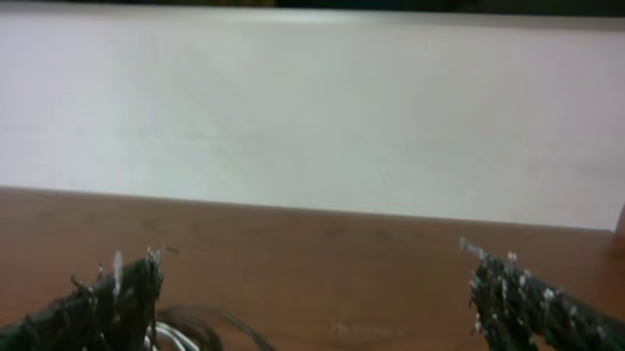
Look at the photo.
* **point x=414, y=264 camera range (cm):** 49
* **nearer of point x=238, y=19 and point x=105, y=313:** point x=105, y=313
* **straight-line distance point x=105, y=313 to point x=414, y=264 (cm):** 48
